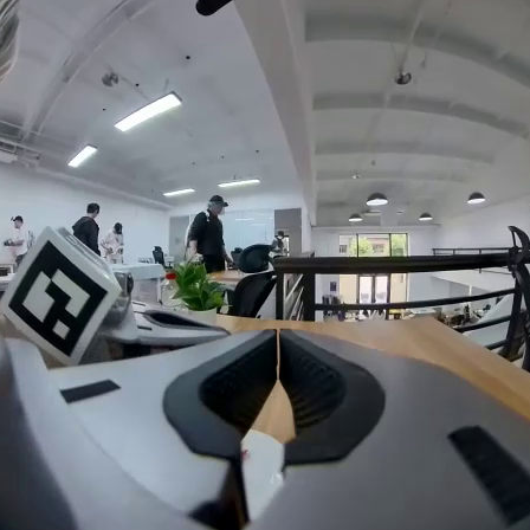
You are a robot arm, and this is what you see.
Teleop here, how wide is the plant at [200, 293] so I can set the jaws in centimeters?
15.9 cm

